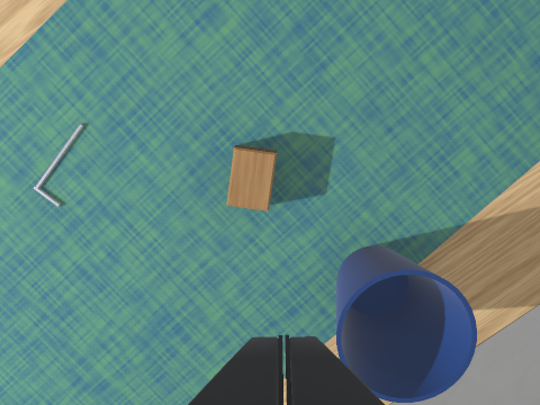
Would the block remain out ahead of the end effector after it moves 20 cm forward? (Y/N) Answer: Y.
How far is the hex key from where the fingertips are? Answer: 34.3 cm.
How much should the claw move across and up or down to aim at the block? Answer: Left by 2.1 cm, up by 1.4 cm.
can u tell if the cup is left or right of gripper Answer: Right.
